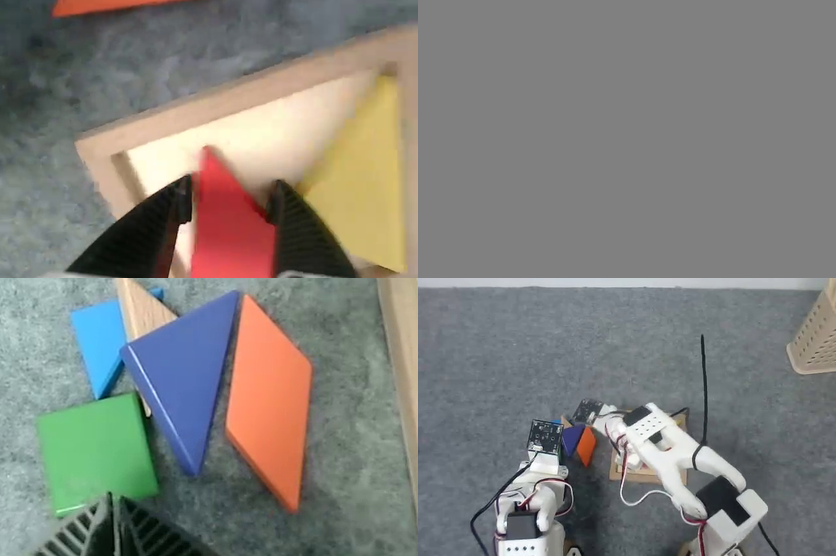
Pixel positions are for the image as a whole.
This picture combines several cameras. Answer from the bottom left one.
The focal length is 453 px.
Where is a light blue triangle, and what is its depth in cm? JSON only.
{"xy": [98, 338], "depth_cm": 15.7}
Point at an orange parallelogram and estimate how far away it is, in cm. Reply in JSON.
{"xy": [270, 399], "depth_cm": 14.4}
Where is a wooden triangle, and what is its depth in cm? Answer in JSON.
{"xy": [140, 306], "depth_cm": 14.8}
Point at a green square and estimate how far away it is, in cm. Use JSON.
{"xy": [96, 453], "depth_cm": 14.1}
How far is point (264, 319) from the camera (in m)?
0.150
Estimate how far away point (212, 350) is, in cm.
14.8
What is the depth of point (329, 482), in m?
0.147
